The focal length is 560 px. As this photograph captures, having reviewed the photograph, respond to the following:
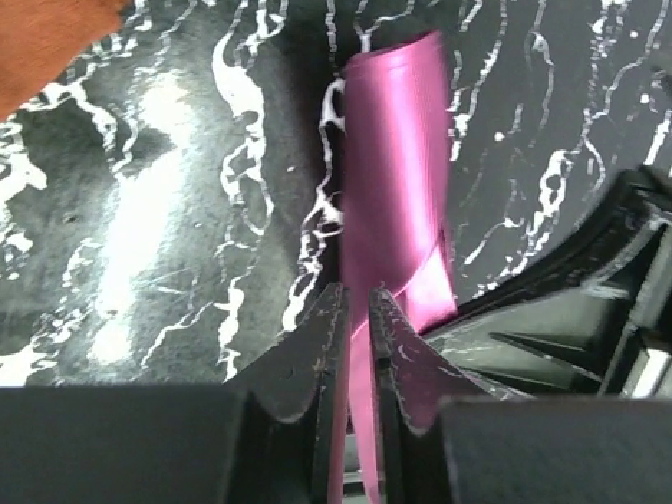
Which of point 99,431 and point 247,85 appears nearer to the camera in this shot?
point 99,431

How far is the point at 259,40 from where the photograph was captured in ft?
0.778

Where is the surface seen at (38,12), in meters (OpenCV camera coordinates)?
(-0.093, -0.075, 0.176)

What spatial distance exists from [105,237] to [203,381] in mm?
88

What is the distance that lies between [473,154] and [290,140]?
0.372 ft

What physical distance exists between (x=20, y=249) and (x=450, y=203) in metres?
0.212

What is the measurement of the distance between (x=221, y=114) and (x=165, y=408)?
218 millimetres

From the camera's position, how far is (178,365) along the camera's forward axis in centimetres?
27.2

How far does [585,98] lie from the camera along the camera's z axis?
0.343m

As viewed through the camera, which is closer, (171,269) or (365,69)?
(365,69)

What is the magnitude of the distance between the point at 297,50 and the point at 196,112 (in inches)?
2.09

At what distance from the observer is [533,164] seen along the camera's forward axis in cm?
34.0

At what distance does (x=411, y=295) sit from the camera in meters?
0.237

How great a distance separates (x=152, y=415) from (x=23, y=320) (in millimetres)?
228

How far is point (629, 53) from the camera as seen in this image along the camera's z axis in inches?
13.76

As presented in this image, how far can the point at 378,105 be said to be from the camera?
0.712ft

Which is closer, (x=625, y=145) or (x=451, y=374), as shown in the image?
(x=451, y=374)

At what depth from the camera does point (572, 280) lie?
0.723 ft

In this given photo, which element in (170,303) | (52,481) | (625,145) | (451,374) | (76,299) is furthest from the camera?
(625,145)

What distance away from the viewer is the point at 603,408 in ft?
0.108

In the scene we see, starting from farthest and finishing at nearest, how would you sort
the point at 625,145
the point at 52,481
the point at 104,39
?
the point at 625,145, the point at 104,39, the point at 52,481

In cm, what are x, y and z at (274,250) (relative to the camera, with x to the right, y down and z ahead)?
(-2.9, -0.1, 27.6)

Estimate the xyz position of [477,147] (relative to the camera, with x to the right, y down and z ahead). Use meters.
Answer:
(0.081, -0.060, 0.314)
